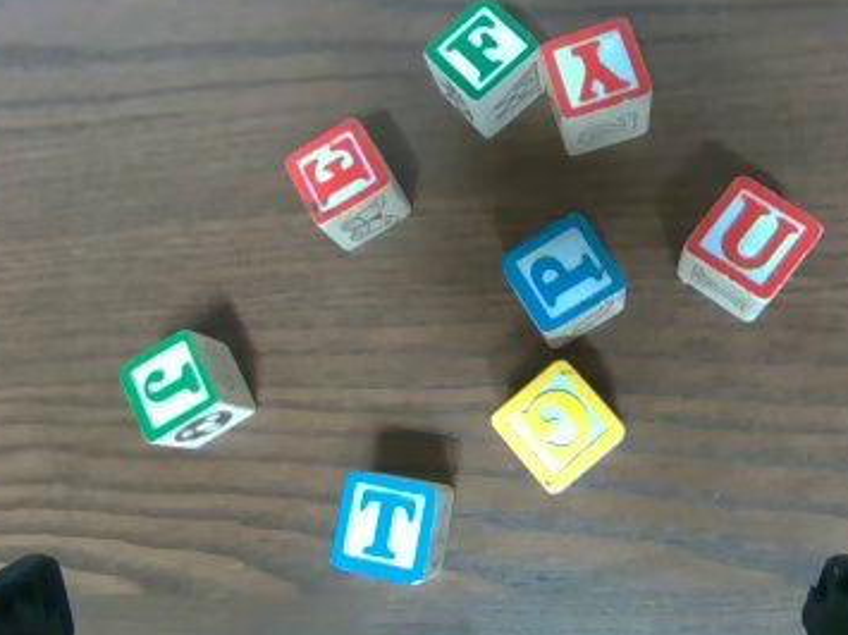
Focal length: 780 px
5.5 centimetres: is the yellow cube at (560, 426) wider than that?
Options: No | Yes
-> No
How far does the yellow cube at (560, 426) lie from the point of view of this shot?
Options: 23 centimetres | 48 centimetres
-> 23 centimetres
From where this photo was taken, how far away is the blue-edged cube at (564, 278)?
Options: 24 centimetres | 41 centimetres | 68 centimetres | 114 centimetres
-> 24 centimetres
